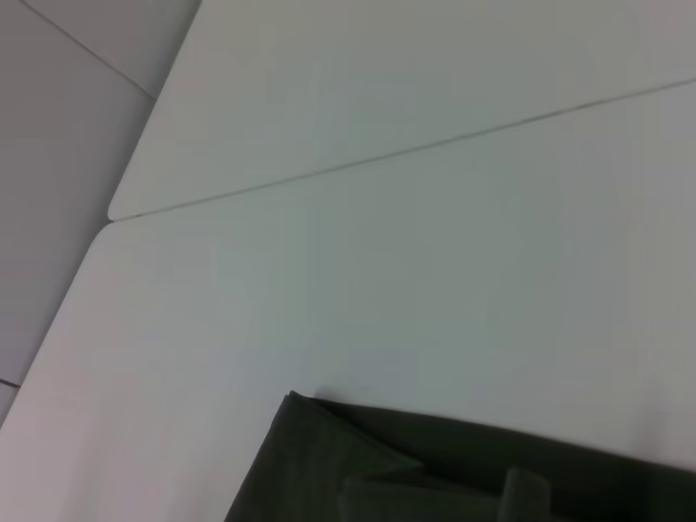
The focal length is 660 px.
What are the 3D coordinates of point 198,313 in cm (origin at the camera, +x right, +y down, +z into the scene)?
(-12.9, 4.2, 54.4)

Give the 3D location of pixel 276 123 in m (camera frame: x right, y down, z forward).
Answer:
(-0.072, -0.129, 0.611)

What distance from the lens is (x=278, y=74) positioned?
65.7 centimetres

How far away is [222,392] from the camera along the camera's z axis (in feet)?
1.539

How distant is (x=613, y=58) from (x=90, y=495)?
1.584 ft

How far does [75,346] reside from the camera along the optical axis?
0.671 meters

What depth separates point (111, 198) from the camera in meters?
0.818

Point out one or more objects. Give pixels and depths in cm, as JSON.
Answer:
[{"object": "shirt", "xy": [435, 479], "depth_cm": 30.8}]

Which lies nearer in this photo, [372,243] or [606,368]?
[606,368]

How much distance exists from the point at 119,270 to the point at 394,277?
15.48 inches

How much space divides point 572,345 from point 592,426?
0.039m

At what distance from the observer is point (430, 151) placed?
43.6cm

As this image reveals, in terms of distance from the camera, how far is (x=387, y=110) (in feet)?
1.616

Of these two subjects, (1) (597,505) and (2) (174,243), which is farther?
(2) (174,243)

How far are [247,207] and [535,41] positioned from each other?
0.275 metres

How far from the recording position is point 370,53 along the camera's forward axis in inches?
21.66

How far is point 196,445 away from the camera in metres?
0.459

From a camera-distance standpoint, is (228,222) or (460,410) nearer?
(460,410)
